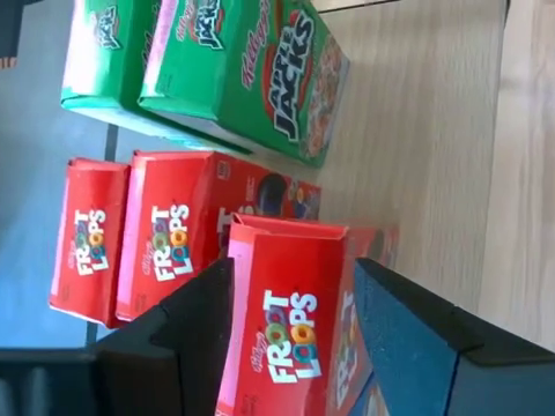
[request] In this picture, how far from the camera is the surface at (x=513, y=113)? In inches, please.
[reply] 12.8 in
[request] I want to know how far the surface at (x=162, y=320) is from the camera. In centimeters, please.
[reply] 6.6 cm
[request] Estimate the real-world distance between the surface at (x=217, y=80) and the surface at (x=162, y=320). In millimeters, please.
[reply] 98 mm
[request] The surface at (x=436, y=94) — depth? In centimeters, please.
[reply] 21.6 cm
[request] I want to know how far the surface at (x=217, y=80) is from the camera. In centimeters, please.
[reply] 13.7 cm
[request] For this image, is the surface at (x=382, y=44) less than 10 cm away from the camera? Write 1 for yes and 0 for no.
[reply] 0
